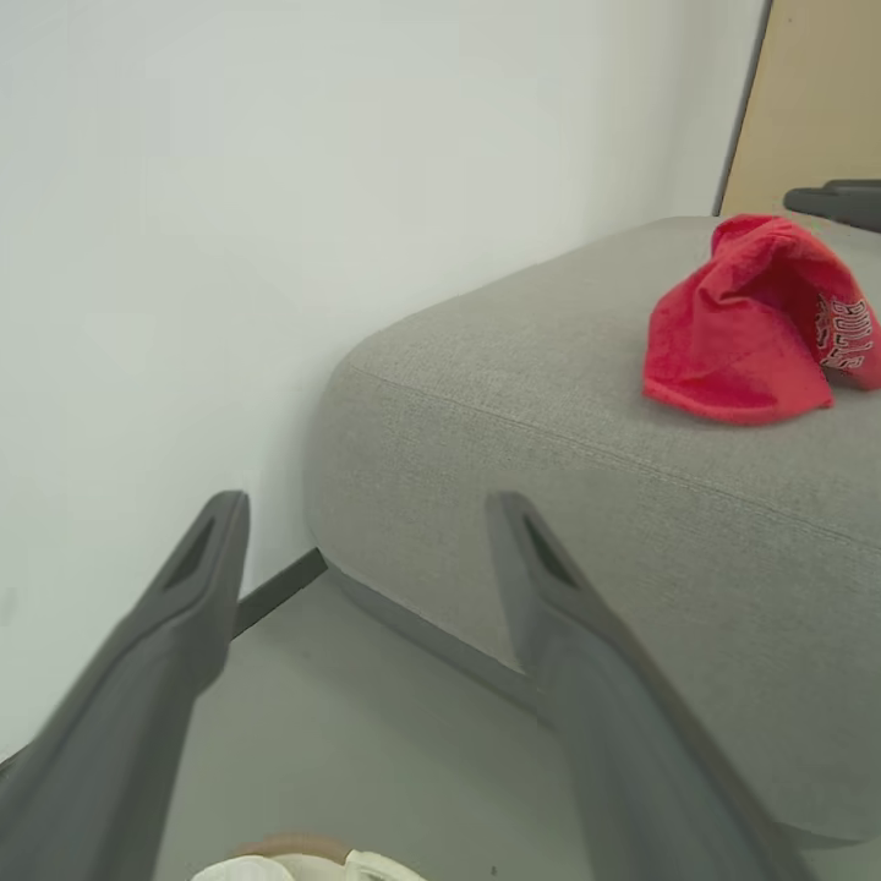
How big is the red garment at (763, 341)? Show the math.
True size ≈ 14.2 cm
Endpoints: (723, 222), (789, 418)
Size in the image = √((789 - 723)² + (418 - 222)²) = 207 px
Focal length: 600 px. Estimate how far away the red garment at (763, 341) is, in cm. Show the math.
Distance = focal length · true size / size in the image = 600 · 14.2 / 207 = 41.2 cm
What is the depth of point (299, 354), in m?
0.619
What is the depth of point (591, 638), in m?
0.077
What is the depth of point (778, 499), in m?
0.372
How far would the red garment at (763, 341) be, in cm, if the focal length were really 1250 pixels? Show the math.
Distance = focal length · true size / size in the image = 1250 · 14.2 / 207 = 85.7 cm
